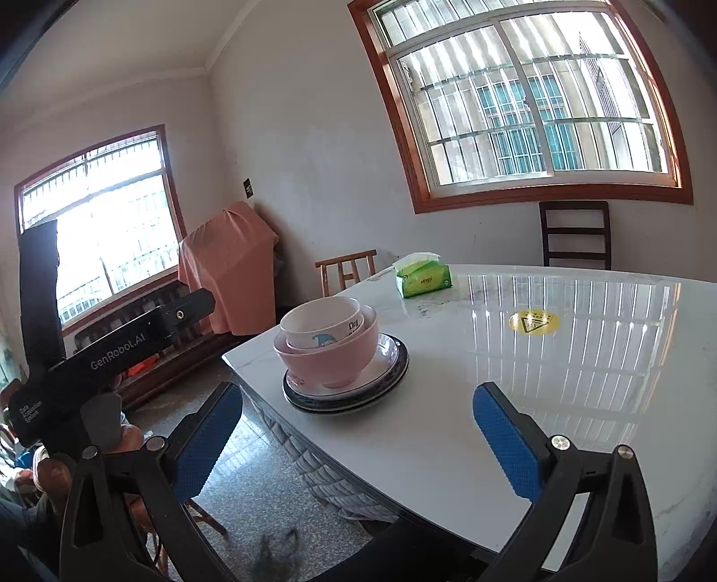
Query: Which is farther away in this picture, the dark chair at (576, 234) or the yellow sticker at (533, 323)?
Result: the dark chair
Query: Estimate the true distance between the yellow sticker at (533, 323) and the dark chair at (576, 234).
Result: 872 mm
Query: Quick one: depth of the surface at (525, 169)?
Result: 1092 mm
